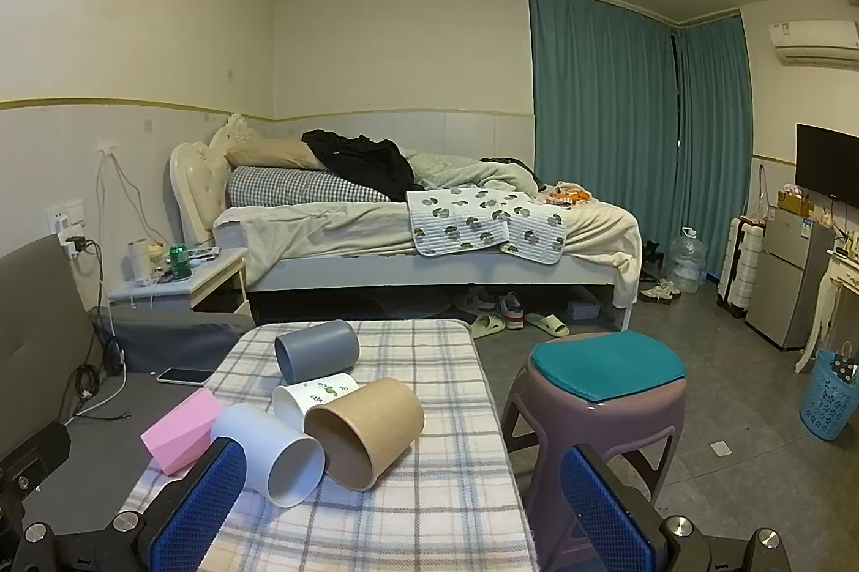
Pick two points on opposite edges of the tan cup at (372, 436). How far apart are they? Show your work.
Physical size ~ 7.2 cm
Endpoints: (349, 394), (388, 466)
Size in the image = sqrt((388 - 349)**2 + (466 - 394)**2) = 82 px
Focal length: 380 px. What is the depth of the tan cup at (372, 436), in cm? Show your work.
Depth = focal length * physical size / size in the image = 380 * 7.2 / 82 = 33.4 cm
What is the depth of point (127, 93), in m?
0.940
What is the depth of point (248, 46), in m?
1.889
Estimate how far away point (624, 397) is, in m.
0.515
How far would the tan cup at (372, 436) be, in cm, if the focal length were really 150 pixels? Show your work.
Depth = focal length * physical size / size in the image = 150 * 7.2 / 82 = 13.2 cm
